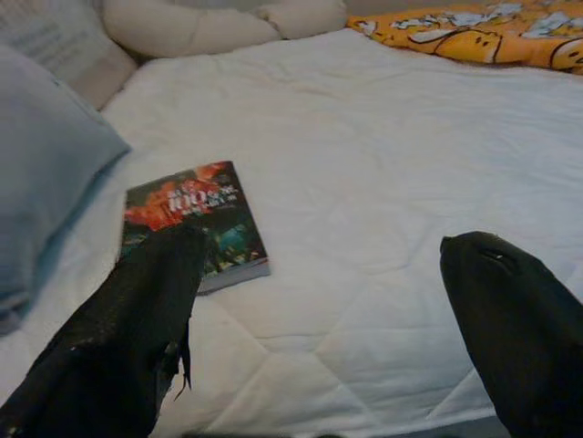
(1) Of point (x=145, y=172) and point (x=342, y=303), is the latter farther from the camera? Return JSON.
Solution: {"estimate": false}
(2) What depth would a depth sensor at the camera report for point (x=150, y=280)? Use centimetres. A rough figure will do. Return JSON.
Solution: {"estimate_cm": 7}
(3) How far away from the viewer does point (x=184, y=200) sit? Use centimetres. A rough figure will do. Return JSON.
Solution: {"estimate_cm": 45}
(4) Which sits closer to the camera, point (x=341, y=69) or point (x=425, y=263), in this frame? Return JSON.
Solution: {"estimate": "point (x=425, y=263)"}
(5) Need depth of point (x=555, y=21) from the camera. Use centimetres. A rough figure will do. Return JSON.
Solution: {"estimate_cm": 98}
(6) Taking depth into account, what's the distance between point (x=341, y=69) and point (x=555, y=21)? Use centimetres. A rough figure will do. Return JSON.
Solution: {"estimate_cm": 61}
